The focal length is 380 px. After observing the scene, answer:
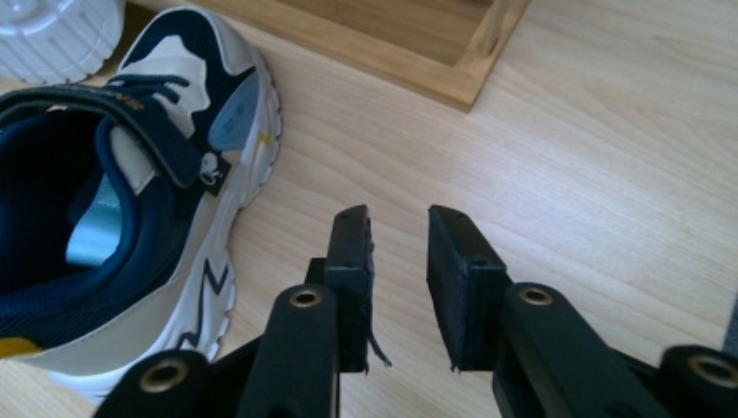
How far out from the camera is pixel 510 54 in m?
0.24

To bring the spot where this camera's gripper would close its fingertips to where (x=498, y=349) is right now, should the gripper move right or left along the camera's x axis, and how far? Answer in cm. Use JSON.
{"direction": "right", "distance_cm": 1.8}

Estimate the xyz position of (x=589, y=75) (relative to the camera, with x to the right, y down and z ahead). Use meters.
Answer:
(0.138, -0.083, 0.234)

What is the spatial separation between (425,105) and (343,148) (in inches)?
2.31

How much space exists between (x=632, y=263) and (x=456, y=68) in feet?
0.48

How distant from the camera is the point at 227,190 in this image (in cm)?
19.7

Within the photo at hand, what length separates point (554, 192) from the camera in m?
0.21

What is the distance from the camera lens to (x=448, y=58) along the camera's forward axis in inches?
9.62

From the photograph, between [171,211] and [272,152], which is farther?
[272,152]

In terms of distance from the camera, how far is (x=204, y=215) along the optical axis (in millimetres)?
180

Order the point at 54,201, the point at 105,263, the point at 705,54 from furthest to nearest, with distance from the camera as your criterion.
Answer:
the point at 705,54 > the point at 54,201 > the point at 105,263

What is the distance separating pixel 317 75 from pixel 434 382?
0.20 metres

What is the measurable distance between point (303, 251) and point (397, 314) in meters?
0.06

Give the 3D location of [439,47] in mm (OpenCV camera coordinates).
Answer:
(47, -106, 248)

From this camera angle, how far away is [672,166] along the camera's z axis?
0.21 m

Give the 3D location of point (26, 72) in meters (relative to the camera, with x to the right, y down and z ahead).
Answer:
(-0.236, -0.094, 0.261)

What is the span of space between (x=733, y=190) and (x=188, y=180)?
0.28 m

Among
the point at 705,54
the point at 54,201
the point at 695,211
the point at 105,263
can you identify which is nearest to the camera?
the point at 105,263

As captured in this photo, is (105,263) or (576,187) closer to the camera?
(105,263)

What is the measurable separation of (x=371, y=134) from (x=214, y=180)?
99 mm

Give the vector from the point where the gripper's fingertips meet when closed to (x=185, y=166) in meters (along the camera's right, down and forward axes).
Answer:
(-0.087, -0.025, 0.049)

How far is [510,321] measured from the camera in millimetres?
68

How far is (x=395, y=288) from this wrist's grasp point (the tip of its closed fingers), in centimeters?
9.8

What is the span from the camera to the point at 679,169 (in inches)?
8.23

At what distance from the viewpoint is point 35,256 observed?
0.15 metres

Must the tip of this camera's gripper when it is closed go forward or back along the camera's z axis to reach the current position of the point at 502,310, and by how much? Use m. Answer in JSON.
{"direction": "back", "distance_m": 0.041}

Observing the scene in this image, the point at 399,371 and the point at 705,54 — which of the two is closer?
the point at 399,371
